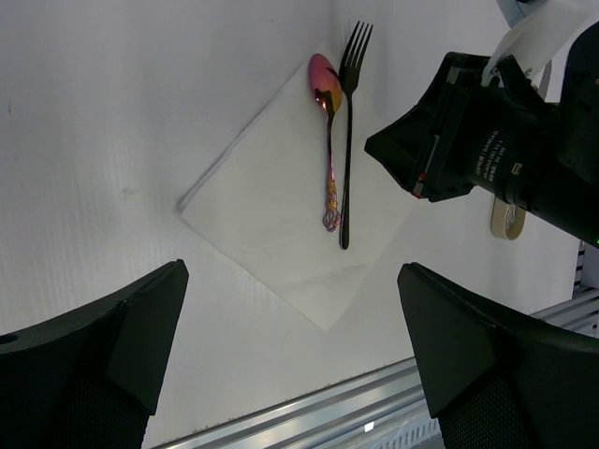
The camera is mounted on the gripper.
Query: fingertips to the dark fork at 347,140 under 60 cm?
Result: Yep
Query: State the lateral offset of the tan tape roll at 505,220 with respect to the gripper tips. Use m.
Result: Right: 0.285 m
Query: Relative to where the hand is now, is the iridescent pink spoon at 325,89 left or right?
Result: Right
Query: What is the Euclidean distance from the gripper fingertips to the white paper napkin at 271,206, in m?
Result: 0.185 m
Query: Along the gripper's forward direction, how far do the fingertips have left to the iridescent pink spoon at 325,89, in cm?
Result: 21.9 cm
